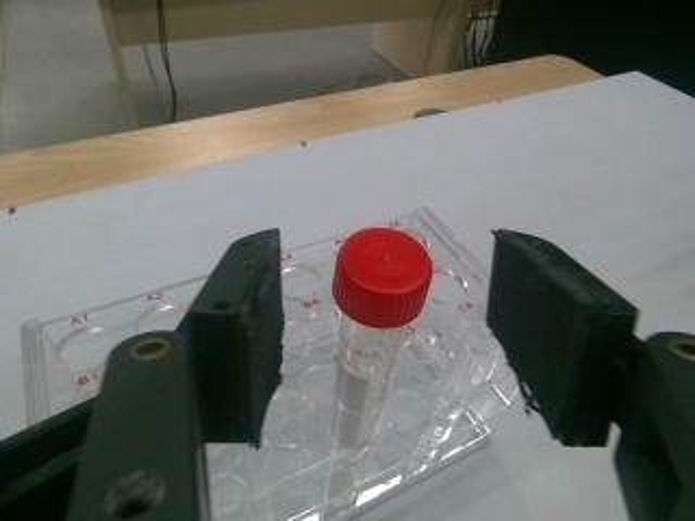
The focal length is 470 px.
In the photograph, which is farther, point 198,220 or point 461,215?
point 461,215

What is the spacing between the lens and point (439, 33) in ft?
5.463

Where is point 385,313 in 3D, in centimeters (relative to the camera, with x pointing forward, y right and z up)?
(9.9, 0.8, -1.1)

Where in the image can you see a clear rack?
(150,326)

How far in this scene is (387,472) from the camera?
18.8 centimetres

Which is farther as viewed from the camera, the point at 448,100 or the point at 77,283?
the point at 448,100

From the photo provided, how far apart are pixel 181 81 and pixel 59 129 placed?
1.683 feet

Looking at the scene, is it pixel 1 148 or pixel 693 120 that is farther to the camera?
pixel 1 148

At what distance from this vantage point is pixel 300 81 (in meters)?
1.952

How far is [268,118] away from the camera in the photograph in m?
0.427

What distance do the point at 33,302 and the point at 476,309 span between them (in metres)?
0.221

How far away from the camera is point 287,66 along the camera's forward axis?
2.057 meters

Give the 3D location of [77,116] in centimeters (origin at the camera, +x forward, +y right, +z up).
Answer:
(165.7, -96.8, 51.7)

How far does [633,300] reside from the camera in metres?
0.274

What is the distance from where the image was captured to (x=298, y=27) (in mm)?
1456

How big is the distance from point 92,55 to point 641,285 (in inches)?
92.19

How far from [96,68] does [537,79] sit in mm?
1975

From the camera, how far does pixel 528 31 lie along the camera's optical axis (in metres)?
1.282
